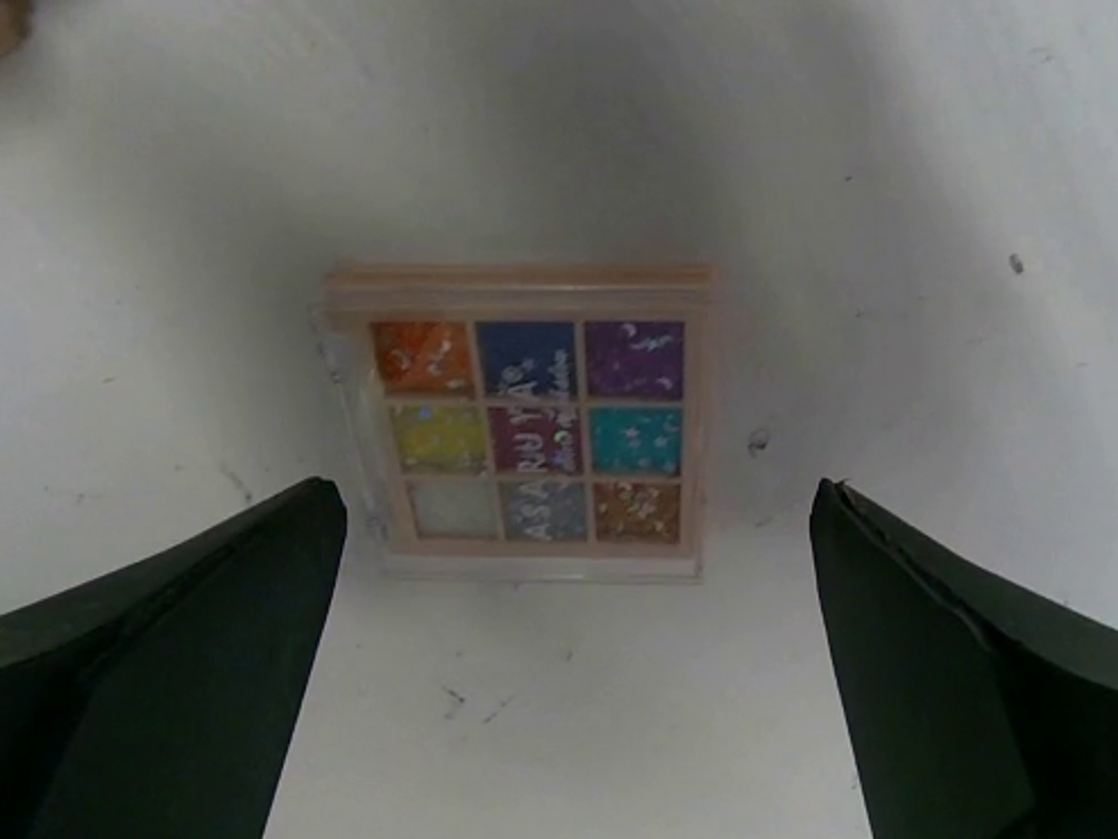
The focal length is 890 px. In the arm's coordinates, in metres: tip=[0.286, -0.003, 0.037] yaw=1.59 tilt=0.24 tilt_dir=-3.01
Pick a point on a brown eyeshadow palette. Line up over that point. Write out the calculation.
Brown eyeshadow palette: pixel (527, 402)
Where the gripper would land: (581, 406)
Offset right in the image: about -0.010 m
Offset up in the image: about 0.000 m
Image right, in the arm's axes = (cos(yaw), sin(yaw)) = (cos(1.59), sin(1.59)) = (-0.019, 1.000)
Image up, in the arm's axes = (-sin(yaw), cos(yaw)) = (-1.000, -0.019)
Move = offset right * image right + offset up * image up = -0.010 * (-0.019, 1.000) + 0.000 * (-1.000, -0.019) = (0.000, -0.010) m
New position = tip + move = (0.286, -0.003) + (0.000, -0.010) = (0.286, -0.013) m
Length of the move = sqrt(0.000^2 + (-0.010)^2) = 0.010 m
Lined up before the move (within 0.02 m)? 0.010 < 0.02, so yes
